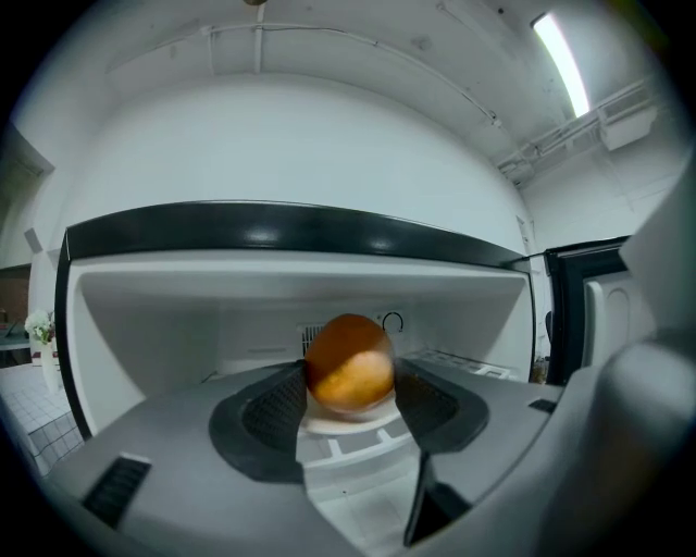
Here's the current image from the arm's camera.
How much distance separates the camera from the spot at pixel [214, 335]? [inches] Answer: The spot at pixel [214, 335] sits 7.3 in from the camera.
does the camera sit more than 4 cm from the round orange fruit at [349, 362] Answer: yes
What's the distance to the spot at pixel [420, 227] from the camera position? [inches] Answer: Seen from the camera, the spot at pixel [420, 227] lies at a depth of 3.0 in.
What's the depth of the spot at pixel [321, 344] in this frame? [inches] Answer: Looking through the camera, the spot at pixel [321, 344] is about 3.9 in away.
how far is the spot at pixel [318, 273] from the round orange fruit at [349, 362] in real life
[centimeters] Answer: The straight-line distance between the round orange fruit at [349, 362] and the spot at pixel [318, 273] is 5.7 cm.
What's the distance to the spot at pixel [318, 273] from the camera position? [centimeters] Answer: From where the picture was taken, the spot at pixel [318, 273] is about 6.1 cm away.
